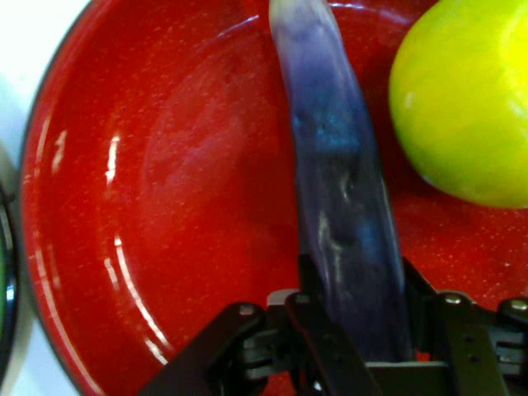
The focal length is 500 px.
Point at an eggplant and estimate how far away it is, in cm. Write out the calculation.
Position in the image: (347, 233)
Edge pixels: (296, 188), (381, 172)
Apparent size = √((381 - 296)² + (188 - 172)²) = 86 px
Physical size ≈ 3.0 cm
Depth = focal length × physical size / apparent size = 500 × 3.0 / 86 = 17.4 cm
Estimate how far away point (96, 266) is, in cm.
21.1
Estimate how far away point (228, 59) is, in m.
0.225
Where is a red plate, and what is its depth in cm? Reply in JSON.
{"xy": [158, 193], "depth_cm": 22.2}
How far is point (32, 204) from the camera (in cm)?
19.3
